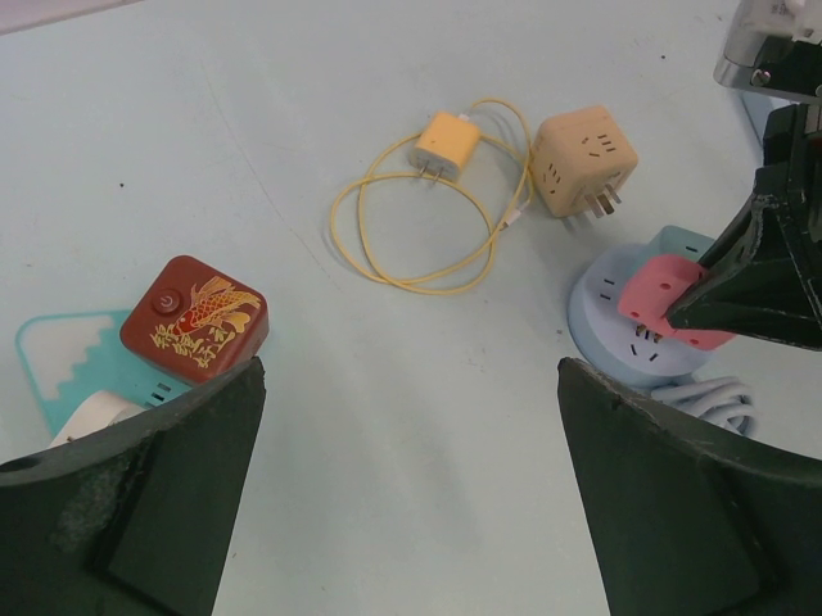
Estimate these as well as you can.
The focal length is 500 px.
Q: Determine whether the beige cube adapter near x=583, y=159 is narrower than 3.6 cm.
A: No.
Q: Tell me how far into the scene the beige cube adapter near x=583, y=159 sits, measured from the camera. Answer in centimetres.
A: I'd say 35.5 cm.
